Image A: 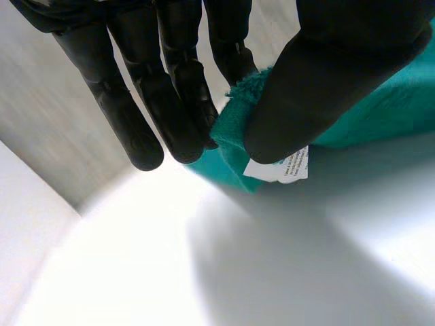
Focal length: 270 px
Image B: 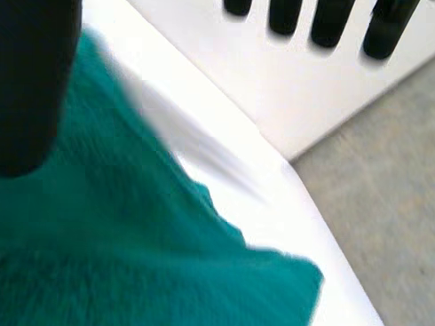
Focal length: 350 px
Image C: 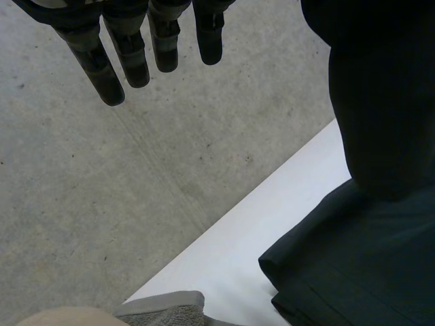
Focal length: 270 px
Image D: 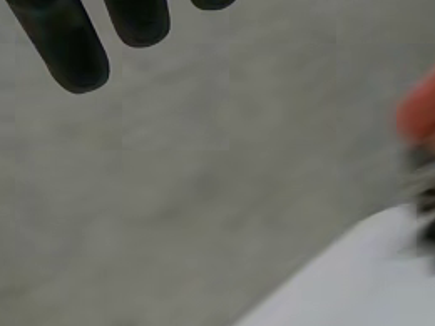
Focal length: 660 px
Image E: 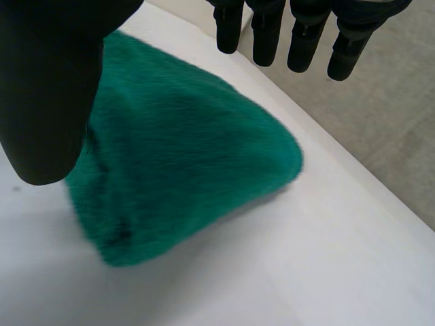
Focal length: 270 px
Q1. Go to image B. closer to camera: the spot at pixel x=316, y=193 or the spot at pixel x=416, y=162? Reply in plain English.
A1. Of the spot at pixel x=316, y=193 and the spot at pixel x=416, y=162, the camera is closer to the spot at pixel x=416, y=162.

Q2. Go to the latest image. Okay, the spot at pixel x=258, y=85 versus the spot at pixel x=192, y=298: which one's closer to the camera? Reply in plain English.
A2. Between the spot at pixel x=258, y=85 and the spot at pixel x=192, y=298, the one that comes first in depth is the spot at pixel x=192, y=298.

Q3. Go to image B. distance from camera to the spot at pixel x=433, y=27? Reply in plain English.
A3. The distance between the camera and the spot at pixel x=433, y=27 comes out to 68.4 cm.

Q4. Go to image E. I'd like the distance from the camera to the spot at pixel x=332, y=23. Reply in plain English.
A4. From the lens, the spot at pixel x=332, y=23 is about 69.2 cm away.

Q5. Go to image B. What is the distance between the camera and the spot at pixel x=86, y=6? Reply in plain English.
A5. The distance between the camera and the spot at pixel x=86, y=6 comes out to 37.9 cm.

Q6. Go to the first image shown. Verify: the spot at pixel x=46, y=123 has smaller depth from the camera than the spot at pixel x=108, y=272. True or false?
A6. False

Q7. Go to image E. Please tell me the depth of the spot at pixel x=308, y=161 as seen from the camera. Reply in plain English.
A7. Along the camera's viewing axis, the spot at pixel x=308, y=161 is 41.3 cm out.

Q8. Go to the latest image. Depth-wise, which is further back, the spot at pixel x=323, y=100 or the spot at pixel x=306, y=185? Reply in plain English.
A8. As for the spot at pixel x=323, y=100 and the spot at pixel x=306, y=185, the farther away is the spot at pixel x=323, y=100.

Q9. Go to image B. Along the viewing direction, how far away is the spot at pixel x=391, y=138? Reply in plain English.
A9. The camera sees the spot at pixel x=391, y=138 at a depth of 72.4 cm.

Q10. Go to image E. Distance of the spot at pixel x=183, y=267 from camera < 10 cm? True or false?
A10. False

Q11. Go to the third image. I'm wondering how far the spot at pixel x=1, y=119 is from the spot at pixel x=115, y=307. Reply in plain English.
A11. The actual distance between the spot at pixel x=115, y=307 and the spot at pixel x=1, y=119 is close to 44.6 cm.

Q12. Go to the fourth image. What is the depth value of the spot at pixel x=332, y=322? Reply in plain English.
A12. The spot at pixel x=332, y=322 has a depth from the camera of 64.1 cm.

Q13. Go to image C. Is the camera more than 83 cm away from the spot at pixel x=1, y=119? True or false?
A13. False

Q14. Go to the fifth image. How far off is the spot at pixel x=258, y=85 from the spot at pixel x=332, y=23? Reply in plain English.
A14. As the crow flies, the spot at pixel x=332, y=23 to the spot at pixel x=258, y=85 is 27.1 cm.

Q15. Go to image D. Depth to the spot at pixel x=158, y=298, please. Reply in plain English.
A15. The spot at pixel x=158, y=298 is at a depth of 74.8 cm.

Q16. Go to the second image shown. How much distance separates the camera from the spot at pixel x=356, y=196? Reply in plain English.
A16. The camera sees the spot at pixel x=356, y=196 at a depth of 71.0 cm.

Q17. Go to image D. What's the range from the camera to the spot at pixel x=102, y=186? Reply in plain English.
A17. Along the camera's viewing axis, the spot at pixel x=102, y=186 is 74.2 cm out.

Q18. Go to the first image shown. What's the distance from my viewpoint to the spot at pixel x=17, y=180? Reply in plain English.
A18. Looking through the camera, the spot at pixel x=17, y=180 is about 46.7 cm away.

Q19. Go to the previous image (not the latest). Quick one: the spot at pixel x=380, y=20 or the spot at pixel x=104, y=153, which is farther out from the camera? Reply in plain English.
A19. Of the spot at pixel x=104, y=153 and the spot at pixel x=380, y=20, the one sitting further away is the spot at pixel x=380, y=20.

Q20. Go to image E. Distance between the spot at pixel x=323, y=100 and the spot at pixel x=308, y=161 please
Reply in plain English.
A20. The direct distance between the spot at pixel x=323, y=100 and the spot at pixel x=308, y=161 works out to 36.6 cm.

